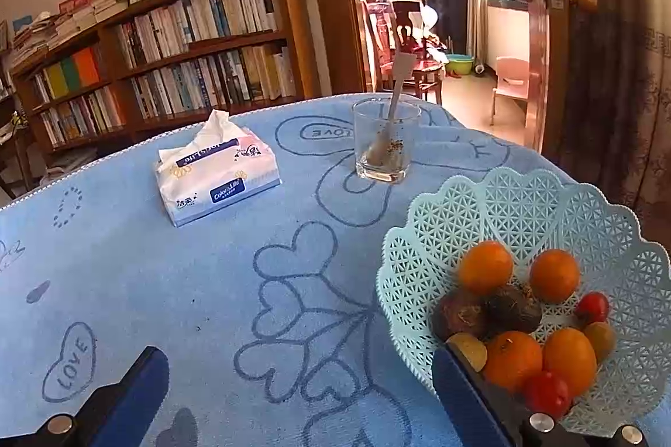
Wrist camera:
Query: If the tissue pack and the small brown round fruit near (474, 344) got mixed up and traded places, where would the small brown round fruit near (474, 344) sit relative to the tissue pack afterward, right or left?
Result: left
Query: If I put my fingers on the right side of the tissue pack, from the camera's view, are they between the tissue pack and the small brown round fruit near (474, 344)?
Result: yes
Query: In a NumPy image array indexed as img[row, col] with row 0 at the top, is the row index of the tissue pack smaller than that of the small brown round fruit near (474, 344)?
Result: yes
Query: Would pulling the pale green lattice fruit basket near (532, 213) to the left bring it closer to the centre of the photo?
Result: yes
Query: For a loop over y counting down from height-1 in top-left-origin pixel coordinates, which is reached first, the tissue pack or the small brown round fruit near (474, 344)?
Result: the small brown round fruit
